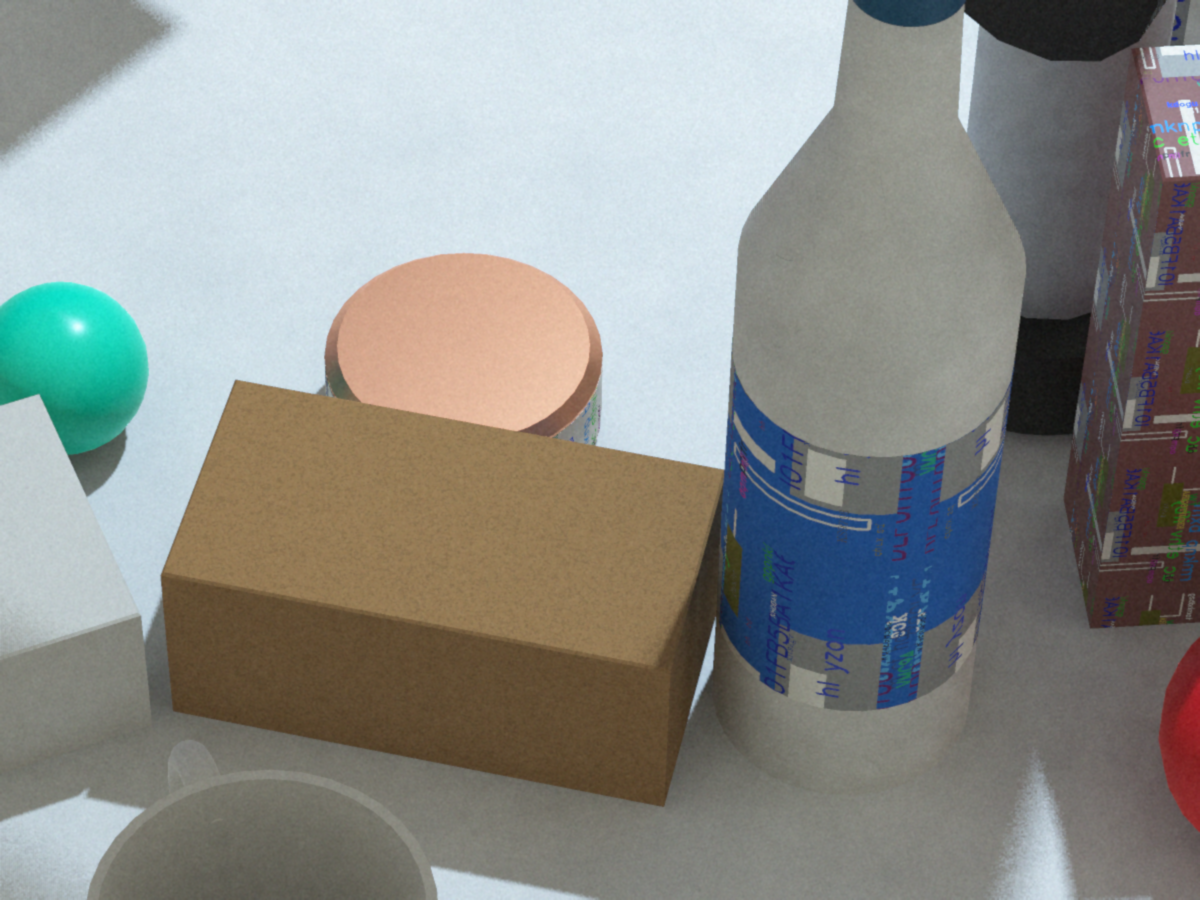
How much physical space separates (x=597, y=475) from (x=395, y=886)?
159 mm

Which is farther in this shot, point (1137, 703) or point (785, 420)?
point (1137, 703)

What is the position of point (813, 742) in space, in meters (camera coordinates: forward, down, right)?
(1.249, 0.084, 0.061)

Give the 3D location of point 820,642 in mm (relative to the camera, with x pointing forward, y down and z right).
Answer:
(1214, 53, 61)

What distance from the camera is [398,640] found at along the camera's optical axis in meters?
1.23

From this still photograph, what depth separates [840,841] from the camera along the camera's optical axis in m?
1.25

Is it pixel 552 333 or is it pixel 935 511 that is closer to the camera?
pixel 935 511

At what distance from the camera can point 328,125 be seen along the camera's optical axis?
4.728 ft

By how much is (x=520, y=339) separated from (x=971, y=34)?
232mm

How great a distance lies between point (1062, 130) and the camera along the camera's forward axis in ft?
4.20

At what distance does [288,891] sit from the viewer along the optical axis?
118.4 cm

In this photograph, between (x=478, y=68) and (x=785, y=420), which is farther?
(x=478, y=68)

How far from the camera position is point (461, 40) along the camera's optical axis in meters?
1.47

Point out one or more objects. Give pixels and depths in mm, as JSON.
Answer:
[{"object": "box", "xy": [444, 591], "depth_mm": 1230}, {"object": "can", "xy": [471, 346], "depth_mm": 1331}]

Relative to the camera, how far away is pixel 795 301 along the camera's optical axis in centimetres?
112.7

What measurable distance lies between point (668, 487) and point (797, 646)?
0.221ft

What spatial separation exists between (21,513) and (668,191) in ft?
0.89

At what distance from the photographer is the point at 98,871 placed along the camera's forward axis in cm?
112.6
